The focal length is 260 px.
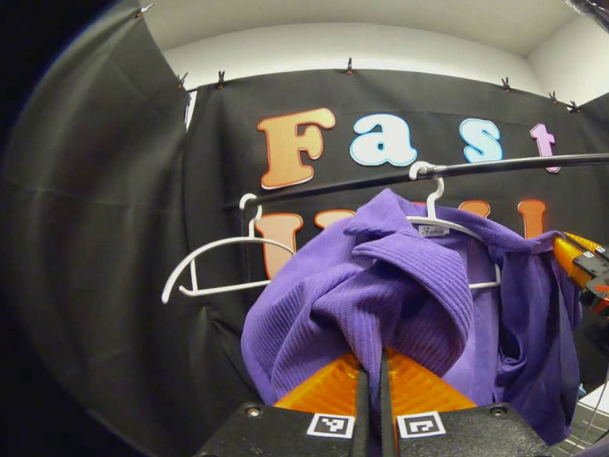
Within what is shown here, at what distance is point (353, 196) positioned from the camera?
81.7 centimetres

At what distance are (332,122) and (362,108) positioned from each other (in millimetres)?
128

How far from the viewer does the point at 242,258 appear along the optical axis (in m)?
0.915

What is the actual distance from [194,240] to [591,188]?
5.296ft

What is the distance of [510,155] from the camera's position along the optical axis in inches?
27.70

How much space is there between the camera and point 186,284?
827mm

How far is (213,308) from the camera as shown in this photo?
3.019ft

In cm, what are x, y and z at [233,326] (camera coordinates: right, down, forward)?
(-30.6, 42.8, 93.0)

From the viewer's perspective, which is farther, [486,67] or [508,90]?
[486,67]

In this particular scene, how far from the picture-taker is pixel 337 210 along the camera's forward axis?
2.717ft

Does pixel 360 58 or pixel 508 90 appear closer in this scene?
pixel 508 90

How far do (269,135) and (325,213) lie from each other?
0.368 meters

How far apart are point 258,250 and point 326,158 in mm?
424

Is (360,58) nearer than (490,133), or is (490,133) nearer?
(490,133)

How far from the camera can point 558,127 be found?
59.7cm

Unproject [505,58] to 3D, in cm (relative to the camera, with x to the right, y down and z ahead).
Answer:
(152.9, -169.8, 117.9)

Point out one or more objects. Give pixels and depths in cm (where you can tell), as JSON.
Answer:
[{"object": "purple garment", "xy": [378, 294]}, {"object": "dark rail", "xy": [506, 164], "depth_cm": 25.0}, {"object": "empty hanger", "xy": [230, 242]}, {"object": "white hanger", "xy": [439, 190]}]

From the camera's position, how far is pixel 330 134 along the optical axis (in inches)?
32.23
